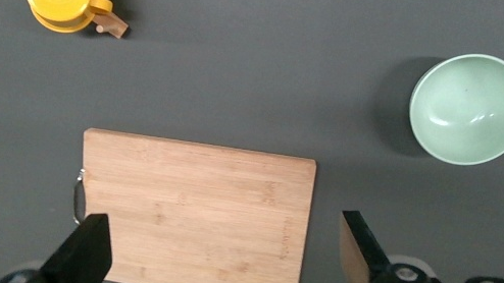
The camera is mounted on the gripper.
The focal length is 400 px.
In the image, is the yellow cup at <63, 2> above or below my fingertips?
above
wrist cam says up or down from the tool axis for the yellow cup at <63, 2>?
up
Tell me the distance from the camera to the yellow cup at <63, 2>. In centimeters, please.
43.8
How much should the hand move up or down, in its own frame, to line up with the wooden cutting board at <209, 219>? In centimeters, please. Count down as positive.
16.1
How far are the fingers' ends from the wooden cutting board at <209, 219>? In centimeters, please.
42.7
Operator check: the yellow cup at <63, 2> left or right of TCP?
left
